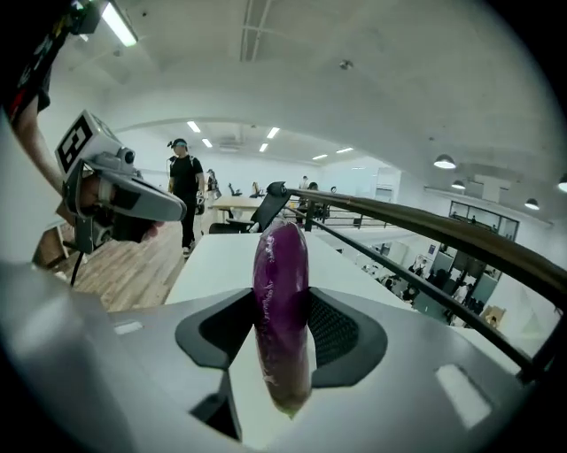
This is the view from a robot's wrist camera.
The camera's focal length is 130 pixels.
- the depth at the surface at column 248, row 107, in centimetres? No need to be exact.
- Around 182 centimetres
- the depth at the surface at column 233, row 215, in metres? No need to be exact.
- Around 1.52 metres
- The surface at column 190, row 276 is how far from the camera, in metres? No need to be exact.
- Around 0.33 metres
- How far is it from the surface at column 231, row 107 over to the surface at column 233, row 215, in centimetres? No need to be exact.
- Around 191 centimetres
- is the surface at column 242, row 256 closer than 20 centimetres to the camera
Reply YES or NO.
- NO
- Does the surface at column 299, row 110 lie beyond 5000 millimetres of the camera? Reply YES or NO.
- NO
